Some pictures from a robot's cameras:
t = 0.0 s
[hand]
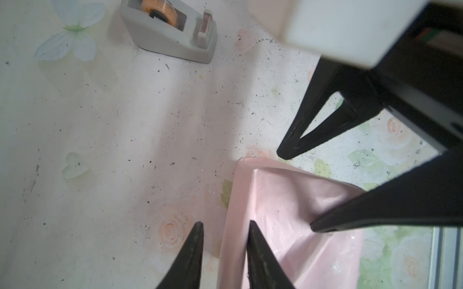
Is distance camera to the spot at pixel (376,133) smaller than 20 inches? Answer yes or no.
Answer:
Yes
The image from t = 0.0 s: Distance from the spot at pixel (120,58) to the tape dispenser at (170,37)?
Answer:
3.5 inches
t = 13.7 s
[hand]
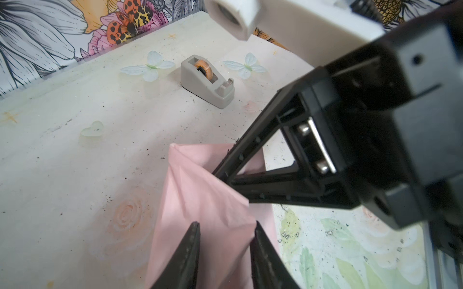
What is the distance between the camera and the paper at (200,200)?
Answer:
4.2 inches
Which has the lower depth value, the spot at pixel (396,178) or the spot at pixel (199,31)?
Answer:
The spot at pixel (396,178)
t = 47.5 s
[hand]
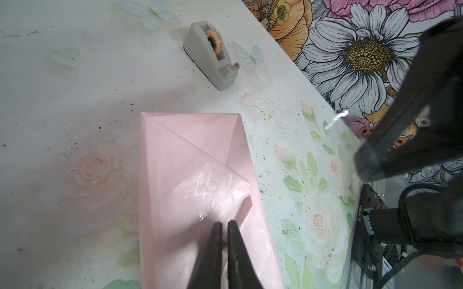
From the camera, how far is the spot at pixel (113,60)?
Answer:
10.0 inches
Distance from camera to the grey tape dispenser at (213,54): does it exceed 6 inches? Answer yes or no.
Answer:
Yes
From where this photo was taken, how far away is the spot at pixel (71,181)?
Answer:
7.0 inches
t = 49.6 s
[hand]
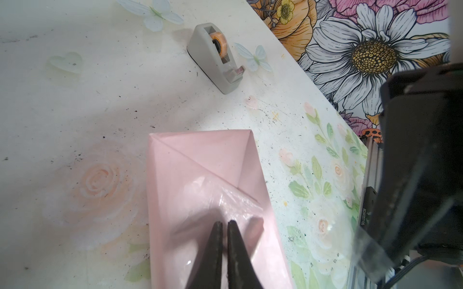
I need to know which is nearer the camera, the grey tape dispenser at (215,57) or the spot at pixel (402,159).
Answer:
The spot at pixel (402,159)
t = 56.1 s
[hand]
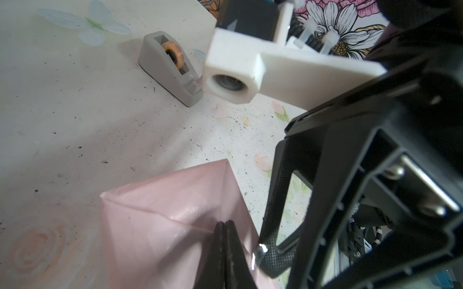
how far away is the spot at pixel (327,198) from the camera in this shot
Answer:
2.6 inches
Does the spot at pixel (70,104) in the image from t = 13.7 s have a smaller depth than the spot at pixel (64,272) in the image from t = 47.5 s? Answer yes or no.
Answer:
No
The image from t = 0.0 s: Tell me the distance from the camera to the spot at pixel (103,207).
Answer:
8.7 inches
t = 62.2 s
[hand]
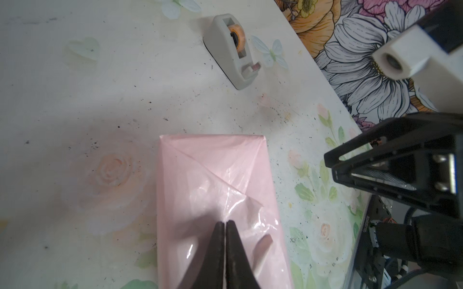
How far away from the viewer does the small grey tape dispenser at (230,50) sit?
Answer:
11.2 inches
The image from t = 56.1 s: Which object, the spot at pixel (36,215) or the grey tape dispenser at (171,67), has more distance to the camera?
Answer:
The grey tape dispenser at (171,67)
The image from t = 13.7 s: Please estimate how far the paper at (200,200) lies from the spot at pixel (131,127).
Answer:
9.7 inches
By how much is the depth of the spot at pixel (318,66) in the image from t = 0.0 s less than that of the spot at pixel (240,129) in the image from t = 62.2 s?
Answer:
7.4 inches
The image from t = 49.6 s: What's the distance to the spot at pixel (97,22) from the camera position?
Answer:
10.1 inches
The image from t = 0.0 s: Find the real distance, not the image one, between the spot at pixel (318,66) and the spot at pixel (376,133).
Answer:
9.3 inches
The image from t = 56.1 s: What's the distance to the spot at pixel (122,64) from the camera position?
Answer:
10.6 inches
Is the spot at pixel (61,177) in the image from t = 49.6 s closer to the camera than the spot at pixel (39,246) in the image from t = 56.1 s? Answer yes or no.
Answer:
No
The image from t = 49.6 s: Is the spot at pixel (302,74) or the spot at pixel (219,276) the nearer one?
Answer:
The spot at pixel (219,276)
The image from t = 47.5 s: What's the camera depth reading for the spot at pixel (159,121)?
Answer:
4.3 inches
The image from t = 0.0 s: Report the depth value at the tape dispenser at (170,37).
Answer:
8.3 inches
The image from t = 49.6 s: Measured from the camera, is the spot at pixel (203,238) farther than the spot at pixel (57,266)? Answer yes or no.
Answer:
No
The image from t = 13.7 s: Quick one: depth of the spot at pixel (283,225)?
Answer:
9.3 inches
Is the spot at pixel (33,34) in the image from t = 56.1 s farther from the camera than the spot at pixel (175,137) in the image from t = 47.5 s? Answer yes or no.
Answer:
Yes
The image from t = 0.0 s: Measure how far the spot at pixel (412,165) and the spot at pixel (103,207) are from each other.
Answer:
18.1 inches
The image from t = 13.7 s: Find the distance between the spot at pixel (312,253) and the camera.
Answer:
8.7 inches
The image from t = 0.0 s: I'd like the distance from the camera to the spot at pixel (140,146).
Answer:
9.1 inches
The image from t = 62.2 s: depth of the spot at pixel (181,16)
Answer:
12.1 inches
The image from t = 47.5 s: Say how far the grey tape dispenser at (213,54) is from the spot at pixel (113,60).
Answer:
6.4 inches
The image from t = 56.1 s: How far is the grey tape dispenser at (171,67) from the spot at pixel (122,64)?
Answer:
3.2 inches
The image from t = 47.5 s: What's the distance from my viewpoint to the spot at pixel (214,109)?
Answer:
12.0 inches
